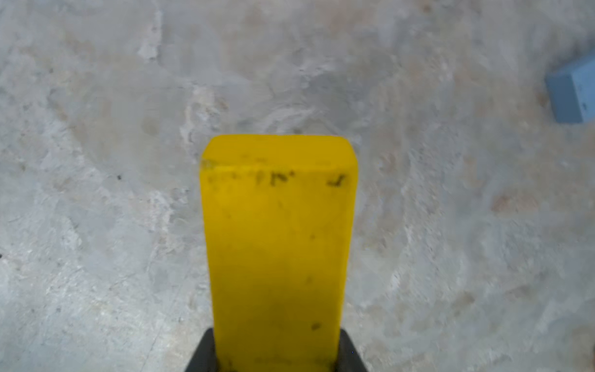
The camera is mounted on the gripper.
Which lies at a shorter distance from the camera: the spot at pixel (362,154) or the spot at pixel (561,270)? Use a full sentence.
In the comparison between the spot at pixel (362,154) and the spot at pixel (561,270), the closer to the camera is the spot at pixel (362,154).
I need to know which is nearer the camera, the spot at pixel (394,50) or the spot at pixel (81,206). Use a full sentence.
Between the spot at pixel (81,206) and the spot at pixel (394,50), the nearer to the camera turns out to be the spot at pixel (81,206).
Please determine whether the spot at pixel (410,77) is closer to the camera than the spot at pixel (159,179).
no
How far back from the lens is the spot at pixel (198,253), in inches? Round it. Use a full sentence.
The camera sees the spot at pixel (198,253) at a depth of 6 in.
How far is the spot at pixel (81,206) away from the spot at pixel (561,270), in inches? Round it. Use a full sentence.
In the real scene, the spot at pixel (81,206) and the spot at pixel (561,270) are separated by 12 in, point to point.
